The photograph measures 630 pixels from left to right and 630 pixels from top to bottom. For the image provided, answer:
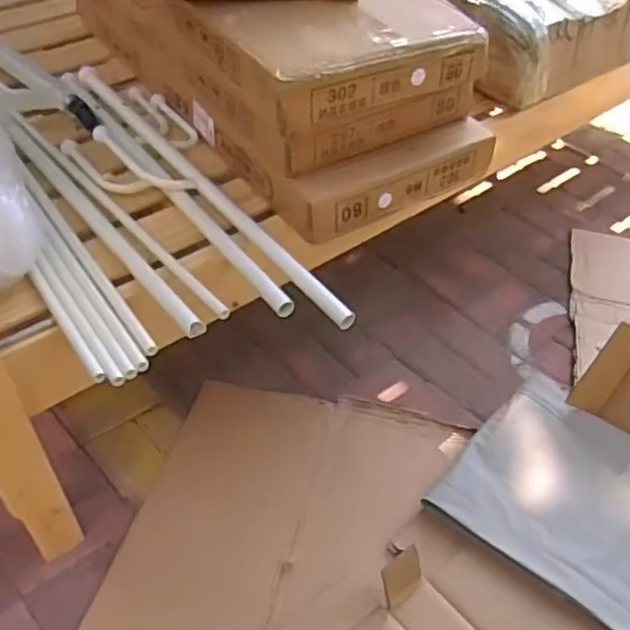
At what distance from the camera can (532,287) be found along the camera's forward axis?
5.464ft

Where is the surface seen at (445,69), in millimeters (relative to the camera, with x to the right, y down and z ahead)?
(200, -372, 1074)

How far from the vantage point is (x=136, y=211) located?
114.0 cm

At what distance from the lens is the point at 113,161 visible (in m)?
1.22

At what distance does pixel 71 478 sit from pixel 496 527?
714 mm

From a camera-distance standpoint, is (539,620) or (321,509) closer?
(539,620)

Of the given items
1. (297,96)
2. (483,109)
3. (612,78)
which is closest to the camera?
(297,96)

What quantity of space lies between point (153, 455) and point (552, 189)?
133.1 cm

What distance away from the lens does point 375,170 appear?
111.6cm

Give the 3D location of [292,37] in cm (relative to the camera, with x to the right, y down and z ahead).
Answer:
(-3.0, -38.9, 101.6)

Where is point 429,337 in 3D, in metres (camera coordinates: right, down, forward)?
(0.260, 0.053, 1.561)

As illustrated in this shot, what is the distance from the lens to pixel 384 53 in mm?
1009

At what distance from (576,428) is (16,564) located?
3.273ft

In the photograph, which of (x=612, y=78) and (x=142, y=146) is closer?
(x=142, y=146)

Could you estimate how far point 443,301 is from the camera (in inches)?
64.94

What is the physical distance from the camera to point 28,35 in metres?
1.63

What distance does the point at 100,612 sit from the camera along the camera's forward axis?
3.498 ft

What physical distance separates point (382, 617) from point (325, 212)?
62.0cm

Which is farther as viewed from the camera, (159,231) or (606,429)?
(606,429)

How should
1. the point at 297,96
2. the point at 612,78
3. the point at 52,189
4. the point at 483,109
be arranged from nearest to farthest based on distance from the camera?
1. the point at 297,96
2. the point at 52,189
3. the point at 483,109
4. the point at 612,78

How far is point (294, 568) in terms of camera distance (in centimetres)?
109.1

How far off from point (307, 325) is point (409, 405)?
292mm
